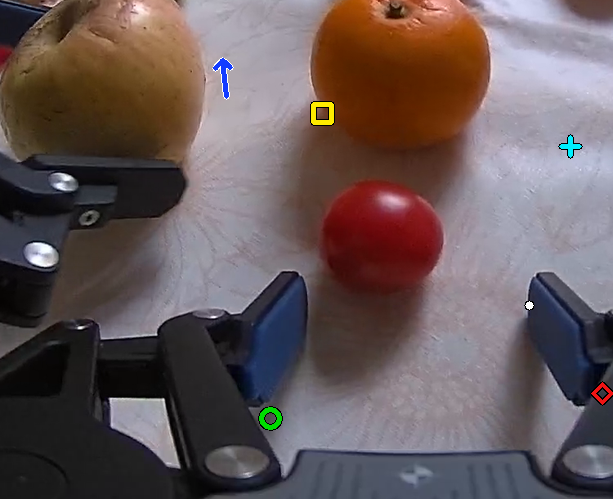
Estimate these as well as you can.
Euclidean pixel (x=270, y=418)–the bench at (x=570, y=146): 12.9 centimeters.
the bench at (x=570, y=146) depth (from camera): 18.7 centimeters.
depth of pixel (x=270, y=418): 16.0 centimeters.
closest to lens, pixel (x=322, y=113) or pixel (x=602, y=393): Pixel (x=602, y=393).
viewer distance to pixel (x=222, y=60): 23.7 centimeters.
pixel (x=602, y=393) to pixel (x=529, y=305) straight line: 8.2 centimeters.
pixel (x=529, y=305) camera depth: 15.1 centimeters.
